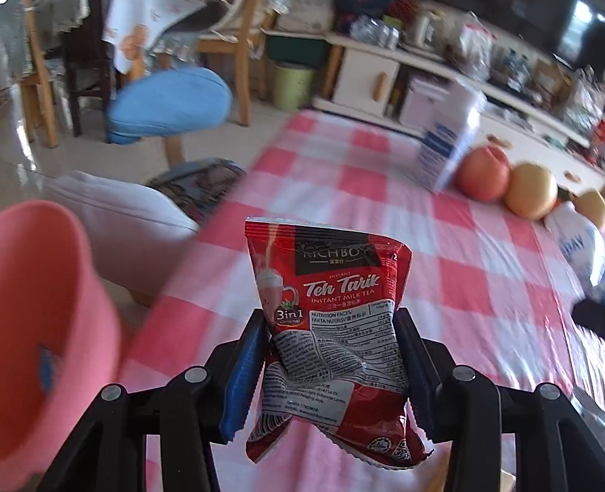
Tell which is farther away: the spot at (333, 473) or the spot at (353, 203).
The spot at (353, 203).
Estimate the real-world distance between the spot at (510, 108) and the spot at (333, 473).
1.617 metres.
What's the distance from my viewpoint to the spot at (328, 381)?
0.094 metres.
